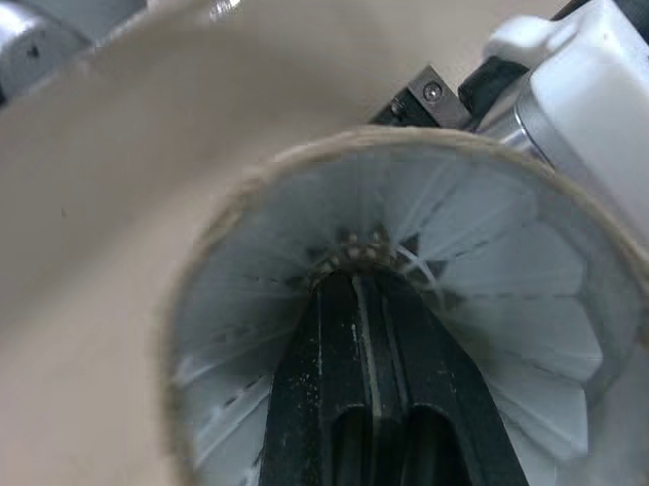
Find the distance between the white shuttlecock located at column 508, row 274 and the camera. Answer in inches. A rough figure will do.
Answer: 3 inches
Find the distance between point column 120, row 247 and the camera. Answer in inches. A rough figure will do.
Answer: 7 inches
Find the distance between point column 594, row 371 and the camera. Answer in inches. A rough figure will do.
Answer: 3 inches
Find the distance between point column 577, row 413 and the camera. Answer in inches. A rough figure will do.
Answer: 3 inches
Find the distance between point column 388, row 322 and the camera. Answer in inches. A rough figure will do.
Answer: 3 inches
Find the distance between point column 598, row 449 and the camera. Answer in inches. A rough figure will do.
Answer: 3 inches
